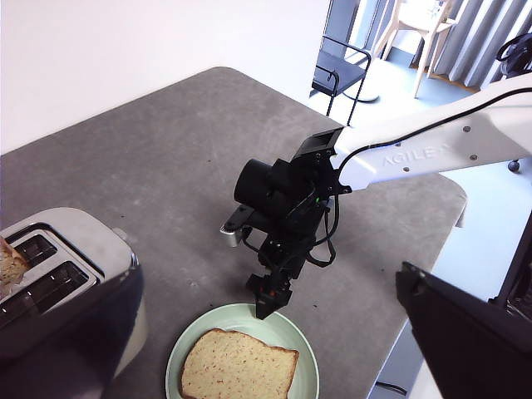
**Question:** To help someone find the toaster located at (58, 258), should I tell them to look left of the bread located at (237, 366) in the image?
**Answer:** Yes

**Question:** Which way does the toaster located at (58, 258) slide in the picture if it's pulled away from the bread located at (237, 366), left or right?
**Answer:** Left

**Question:** If a banner gradually covered the image from the top down, which of the toaster located at (58, 258) or the bread located at (237, 366) would be hidden first?
**Answer:** The toaster

